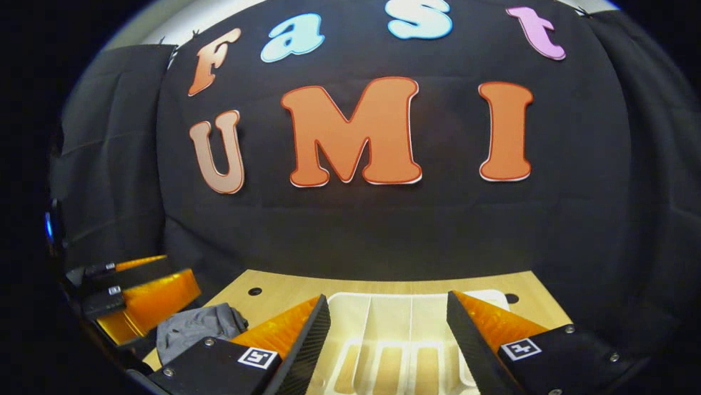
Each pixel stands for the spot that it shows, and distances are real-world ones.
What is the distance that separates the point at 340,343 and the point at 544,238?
0.685 metres

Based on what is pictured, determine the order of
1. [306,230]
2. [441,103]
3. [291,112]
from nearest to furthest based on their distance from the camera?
[441,103], [291,112], [306,230]

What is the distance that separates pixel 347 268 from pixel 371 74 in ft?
2.126

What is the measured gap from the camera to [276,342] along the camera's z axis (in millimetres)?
90

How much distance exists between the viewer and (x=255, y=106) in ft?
1.974

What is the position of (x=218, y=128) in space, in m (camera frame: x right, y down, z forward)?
(-0.450, -0.260, 0.648)

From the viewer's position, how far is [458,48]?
429mm

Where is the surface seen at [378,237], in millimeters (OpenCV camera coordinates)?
(78, 131, 643)

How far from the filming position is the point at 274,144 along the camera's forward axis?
0.622 metres

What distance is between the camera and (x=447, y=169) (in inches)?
21.04

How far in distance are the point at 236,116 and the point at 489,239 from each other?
2.865 ft

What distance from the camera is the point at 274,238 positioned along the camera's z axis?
72.8 cm

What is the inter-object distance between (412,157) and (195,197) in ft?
2.673

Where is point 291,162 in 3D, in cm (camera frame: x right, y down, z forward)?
(-16.8, -11.2, 62.5)

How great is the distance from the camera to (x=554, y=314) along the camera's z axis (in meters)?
0.352

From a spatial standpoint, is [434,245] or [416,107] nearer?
[416,107]

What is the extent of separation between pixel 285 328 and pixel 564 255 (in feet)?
2.896

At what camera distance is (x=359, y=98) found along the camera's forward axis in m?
0.527

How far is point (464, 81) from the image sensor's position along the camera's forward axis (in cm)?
45.4

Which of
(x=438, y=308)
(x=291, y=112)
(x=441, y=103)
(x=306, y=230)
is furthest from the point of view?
(x=306, y=230)

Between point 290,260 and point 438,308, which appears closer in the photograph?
point 438,308

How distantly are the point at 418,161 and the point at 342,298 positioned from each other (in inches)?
15.56

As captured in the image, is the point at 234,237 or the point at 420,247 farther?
the point at 234,237
